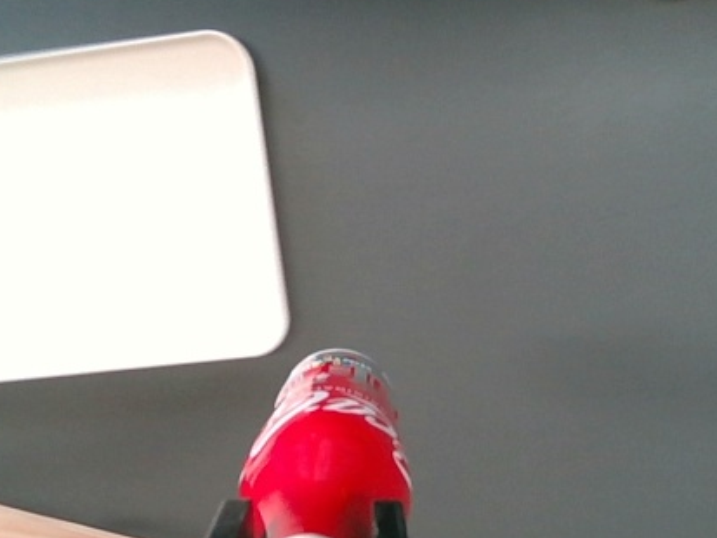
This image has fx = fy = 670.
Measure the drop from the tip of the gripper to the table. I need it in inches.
To bring its tips level with the table, the hand must descend 15.8 inches.
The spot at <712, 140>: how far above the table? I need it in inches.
Relative to the table, the height of the spot at <712, 140> is 0.0 inches.
